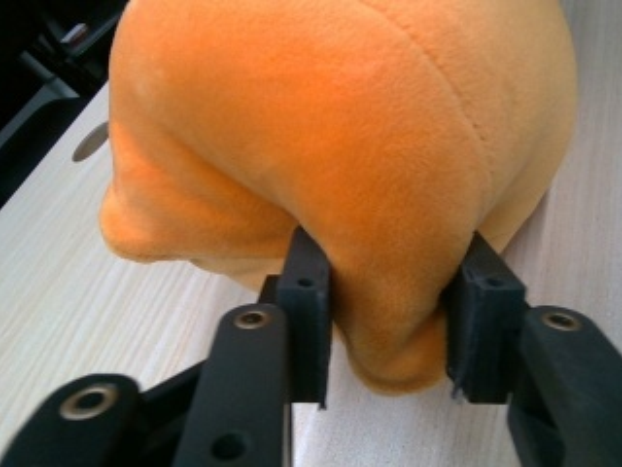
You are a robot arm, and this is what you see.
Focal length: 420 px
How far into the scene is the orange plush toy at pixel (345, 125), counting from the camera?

6.9 centimeters

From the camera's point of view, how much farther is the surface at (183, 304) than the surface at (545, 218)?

7.1 centimeters

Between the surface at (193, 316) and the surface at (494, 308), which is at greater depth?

the surface at (193, 316)

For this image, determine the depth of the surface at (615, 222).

12.0 centimeters

